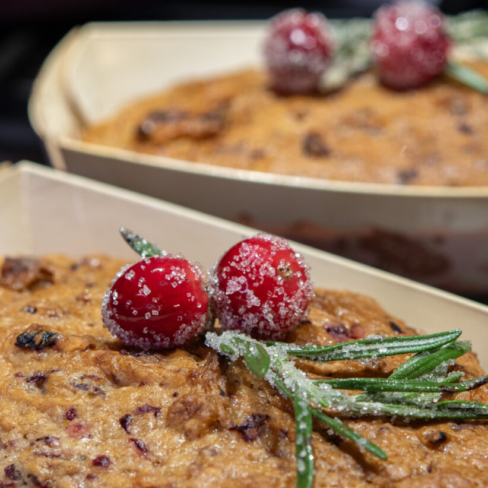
> Which is farther from the spot the photo was taken from, the sugared rosemary sprig located at (373, 393) or the spot at pixel (178, 226)?
A. the sugared rosemary sprig located at (373, 393)
B. the spot at pixel (178, 226)
B
> Range to the sugared cranberry located at (260, 287)?
A. 93 mm
B. 159 mm
C. 274 mm
B
> How far is the spot at pixel (206, 454) from where the picture was taken?
A. 51 mm
B. 148 mm
C. 103 mm
D. 72 mm
B
